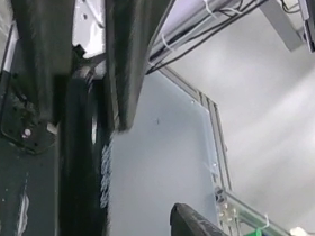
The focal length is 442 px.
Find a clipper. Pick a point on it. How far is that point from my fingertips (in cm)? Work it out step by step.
Where the fingertips would meet: pixel (83, 211), depth ~ 14.9 cm
Clipper: pixel (82, 191), depth ~ 13.5 cm
Ahead = object depth - fingertip depth = 13.5 - 14.9 = -1.4 cm
Right of the fingertips ~ 0.0 cm
Down from the fingertips ~ -0.8 cm
Straight-line distance = sqrt(ahead**2 + right**2 + down**2) = sqrt((-1.4)**2 + 0.0**2 + (-0.8)**2) = 1.6 cm
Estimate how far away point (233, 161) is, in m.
1.296
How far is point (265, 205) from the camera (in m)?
1.471
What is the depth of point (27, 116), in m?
0.614
